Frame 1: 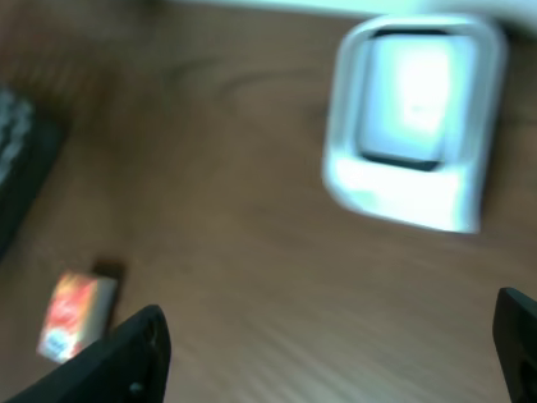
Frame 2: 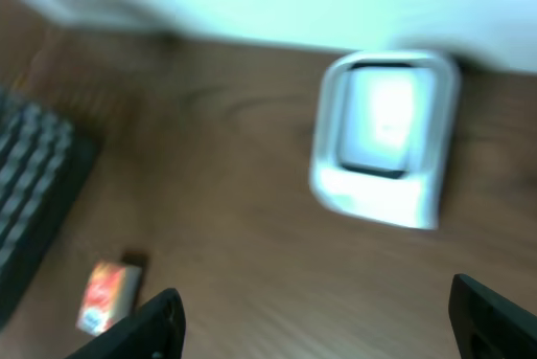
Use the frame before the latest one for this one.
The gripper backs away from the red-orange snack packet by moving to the right.
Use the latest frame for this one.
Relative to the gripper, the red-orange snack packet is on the left.
